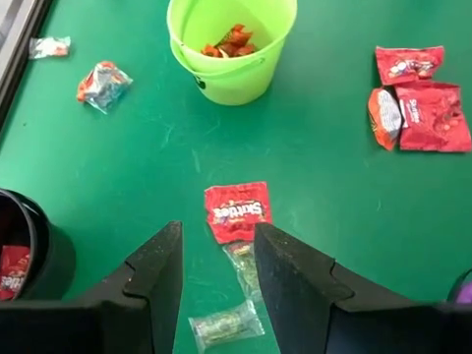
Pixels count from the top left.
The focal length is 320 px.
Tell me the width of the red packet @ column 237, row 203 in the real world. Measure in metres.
Just about 0.077m.

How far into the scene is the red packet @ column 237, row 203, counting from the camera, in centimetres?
Maybe 39.4cm.

